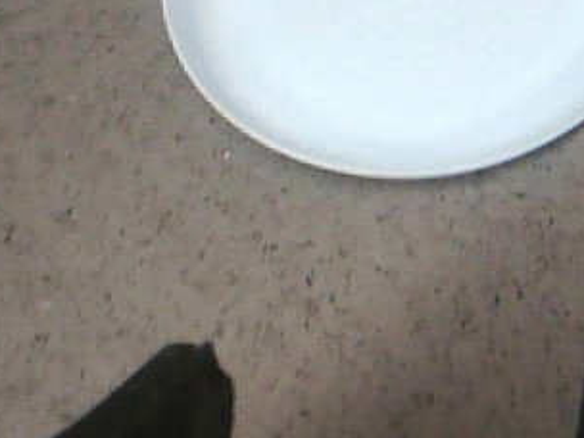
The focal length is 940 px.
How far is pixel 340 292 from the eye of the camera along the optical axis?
12.13 inches

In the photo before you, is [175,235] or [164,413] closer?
[164,413]

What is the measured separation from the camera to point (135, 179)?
0.341 m

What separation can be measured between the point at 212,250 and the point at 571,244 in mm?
120

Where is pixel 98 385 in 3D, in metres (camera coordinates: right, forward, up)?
(-0.061, 0.313, -0.053)

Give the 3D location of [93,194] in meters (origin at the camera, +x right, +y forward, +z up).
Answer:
(-0.069, 0.342, 0.009)

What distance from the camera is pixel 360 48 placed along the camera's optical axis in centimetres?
33.9

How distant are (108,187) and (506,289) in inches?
5.67

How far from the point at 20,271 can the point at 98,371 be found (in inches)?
1.89

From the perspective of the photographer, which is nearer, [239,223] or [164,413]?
[164,413]

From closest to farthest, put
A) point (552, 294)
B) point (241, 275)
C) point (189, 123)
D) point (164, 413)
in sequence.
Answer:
point (164, 413)
point (552, 294)
point (241, 275)
point (189, 123)

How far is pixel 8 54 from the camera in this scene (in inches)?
14.78

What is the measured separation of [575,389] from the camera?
0.280m

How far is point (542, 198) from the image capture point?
1.004 feet

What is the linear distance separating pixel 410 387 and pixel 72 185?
141 mm

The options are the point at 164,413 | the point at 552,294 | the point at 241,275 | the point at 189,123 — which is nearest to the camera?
the point at 164,413

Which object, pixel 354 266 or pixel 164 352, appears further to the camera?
pixel 354 266

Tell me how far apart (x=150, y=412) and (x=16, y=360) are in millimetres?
237

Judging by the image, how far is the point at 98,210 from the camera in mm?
339

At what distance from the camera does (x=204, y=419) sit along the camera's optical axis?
0.374 ft

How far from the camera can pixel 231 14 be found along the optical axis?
35.3cm

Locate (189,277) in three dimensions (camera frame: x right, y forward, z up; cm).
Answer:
(-3.4, 32.2, -1.9)

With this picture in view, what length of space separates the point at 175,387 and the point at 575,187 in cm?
22.8
